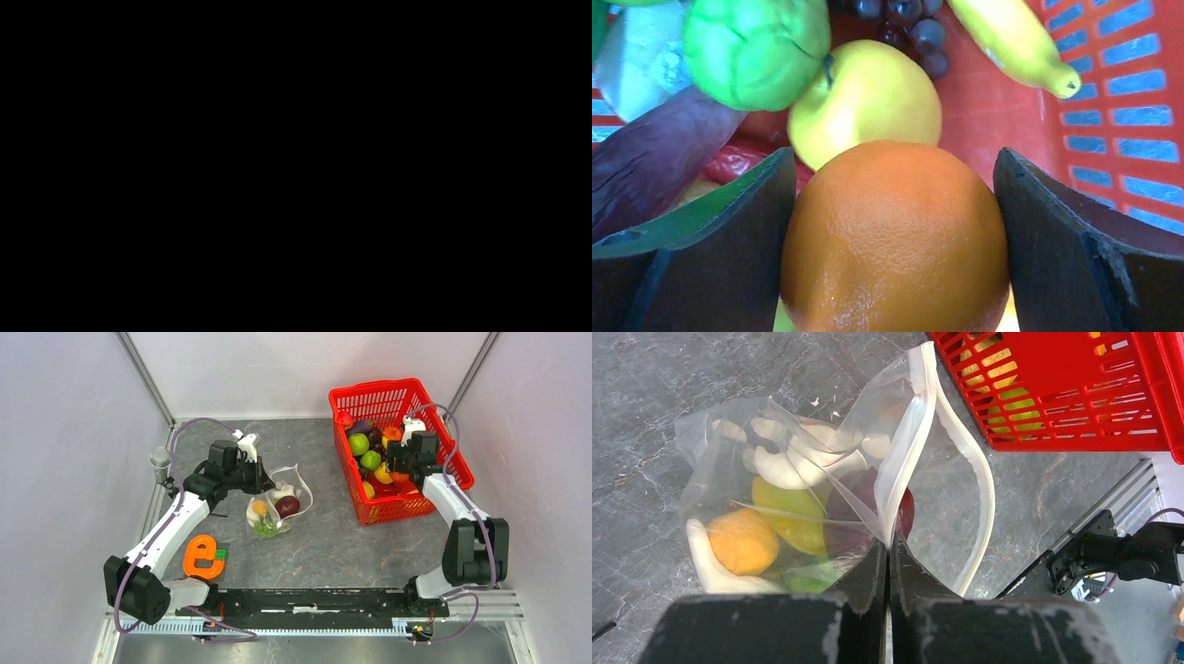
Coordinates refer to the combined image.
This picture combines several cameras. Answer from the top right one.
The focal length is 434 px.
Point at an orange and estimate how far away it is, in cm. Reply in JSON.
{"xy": [893, 246], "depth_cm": 10.5}
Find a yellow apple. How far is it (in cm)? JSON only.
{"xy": [869, 101], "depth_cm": 18.9}
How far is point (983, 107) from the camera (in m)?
0.27
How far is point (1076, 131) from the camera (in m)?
0.24
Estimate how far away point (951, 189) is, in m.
0.12
